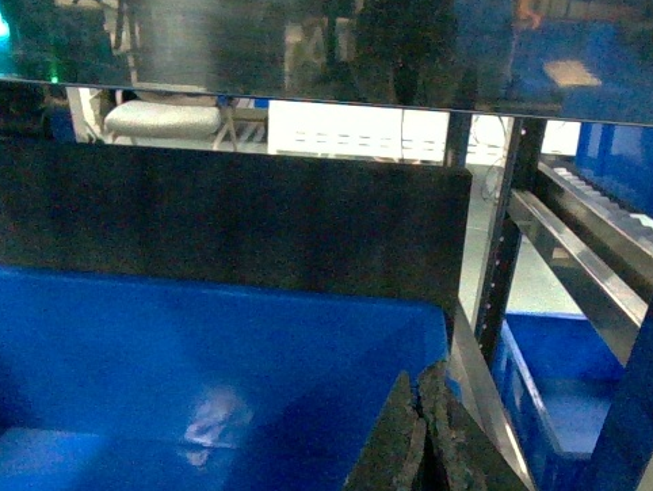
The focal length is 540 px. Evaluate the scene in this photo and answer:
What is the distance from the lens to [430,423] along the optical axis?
0.083m

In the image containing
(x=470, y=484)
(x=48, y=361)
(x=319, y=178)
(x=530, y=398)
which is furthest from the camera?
(x=530, y=398)

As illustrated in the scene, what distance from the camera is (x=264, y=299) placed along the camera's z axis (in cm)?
45.0

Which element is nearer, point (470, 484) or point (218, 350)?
point (470, 484)

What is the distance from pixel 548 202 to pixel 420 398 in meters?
0.753

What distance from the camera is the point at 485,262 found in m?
0.908

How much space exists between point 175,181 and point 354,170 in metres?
0.145

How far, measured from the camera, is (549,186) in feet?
2.543

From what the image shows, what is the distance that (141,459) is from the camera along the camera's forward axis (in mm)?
497

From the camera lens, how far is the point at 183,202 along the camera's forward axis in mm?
455

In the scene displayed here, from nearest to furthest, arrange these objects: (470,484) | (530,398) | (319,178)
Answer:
(470,484), (319,178), (530,398)

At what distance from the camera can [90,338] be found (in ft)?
1.603

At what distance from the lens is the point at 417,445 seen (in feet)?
0.238

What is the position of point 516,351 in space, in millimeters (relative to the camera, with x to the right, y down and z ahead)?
(350, 197, 974)

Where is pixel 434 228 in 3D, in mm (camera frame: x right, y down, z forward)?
(86, -13, 433)

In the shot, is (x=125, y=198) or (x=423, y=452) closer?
(x=423, y=452)

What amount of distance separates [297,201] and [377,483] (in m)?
0.379

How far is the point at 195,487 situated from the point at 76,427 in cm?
14.1

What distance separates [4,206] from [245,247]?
20.8cm

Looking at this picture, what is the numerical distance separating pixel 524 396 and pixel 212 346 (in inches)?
22.84

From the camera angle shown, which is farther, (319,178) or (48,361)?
(48,361)

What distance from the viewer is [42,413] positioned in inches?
20.64

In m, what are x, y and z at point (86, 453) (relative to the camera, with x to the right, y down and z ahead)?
(-0.217, 0.189, 0.502)
